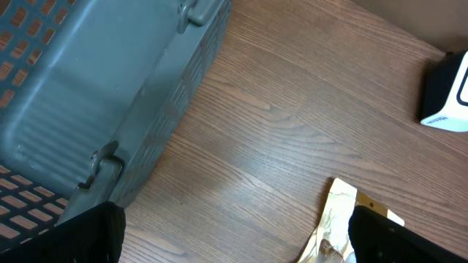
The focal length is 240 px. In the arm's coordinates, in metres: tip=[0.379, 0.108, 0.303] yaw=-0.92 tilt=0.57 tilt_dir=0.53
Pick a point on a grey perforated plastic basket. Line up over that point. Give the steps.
Grey perforated plastic basket: pixel (106, 59)
Where the gripper would land: (219, 171)
Offset right in the picture ≈ -0.196 m
Offset up in the picture ≈ 0.187 m
Picture right, in the arm's axes = (cos(yaw), sin(yaw)) = (cos(-0.92), sin(-0.92)) = (0.606, -0.796)
Picture up, in the arm's axes = (-sin(yaw), cos(yaw)) = (0.796, 0.606)
Move = offset right · picture right + offset up · picture up = -0.196 · (0.606, -0.796) + 0.187 · (0.796, 0.606) = (0.030, 0.269) m
New position = tip + move = (0.379, 0.108) + (0.030, 0.269) = (0.409, 0.377) m
Distance to move = √(0.030² + 0.269²) = 0.271 m
Lined up before moving (within 0.02 m)? 0.271 ≥ 0.02, so no
